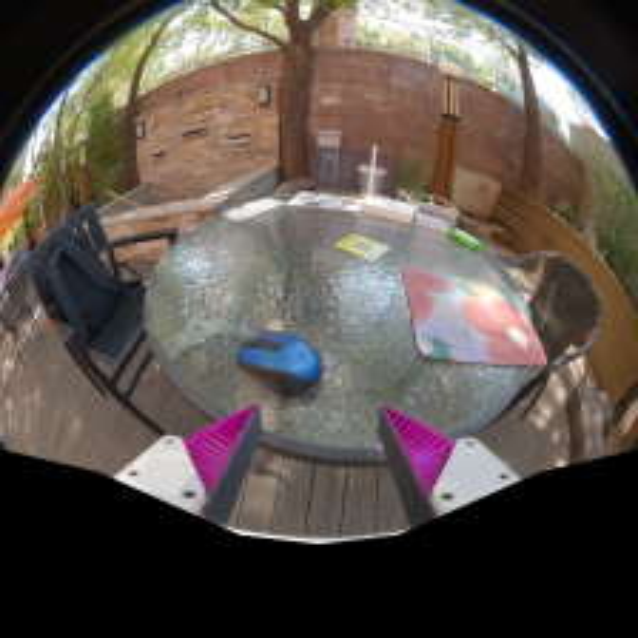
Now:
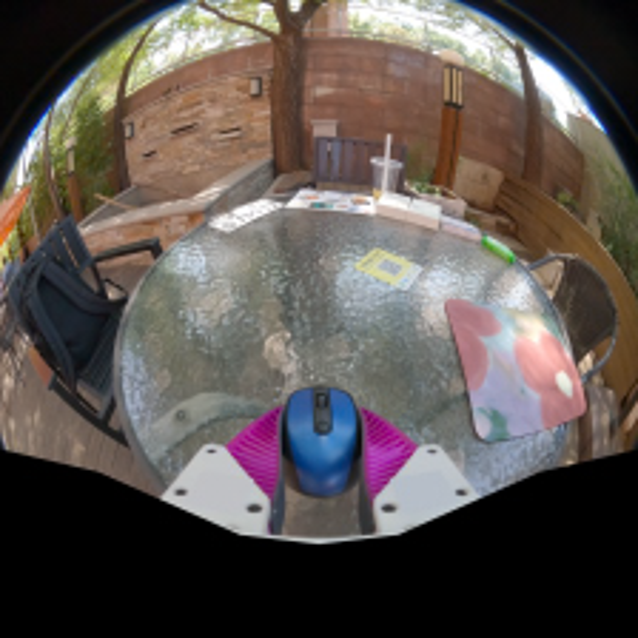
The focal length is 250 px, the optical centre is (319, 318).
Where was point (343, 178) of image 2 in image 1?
[340, 184]
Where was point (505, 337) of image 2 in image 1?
[454, 295]
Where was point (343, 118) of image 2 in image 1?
[346, 128]
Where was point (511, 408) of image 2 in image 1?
[454, 340]
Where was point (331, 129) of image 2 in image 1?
[335, 139]
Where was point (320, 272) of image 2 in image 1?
[309, 247]
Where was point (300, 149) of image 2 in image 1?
[305, 157]
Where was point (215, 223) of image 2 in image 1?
[228, 214]
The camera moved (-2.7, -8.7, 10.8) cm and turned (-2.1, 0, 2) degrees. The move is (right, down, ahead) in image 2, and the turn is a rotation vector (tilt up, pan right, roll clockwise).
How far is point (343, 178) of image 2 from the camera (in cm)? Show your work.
Same point in image 1: (340, 184)
Lens distortion: too large to triangulate
Depth by eye ≈ 114.5 cm
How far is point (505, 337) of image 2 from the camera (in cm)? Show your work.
Same point in image 1: (454, 295)
Lens distortion: too large to triangulate
Depth by eye ≈ 27.0 cm
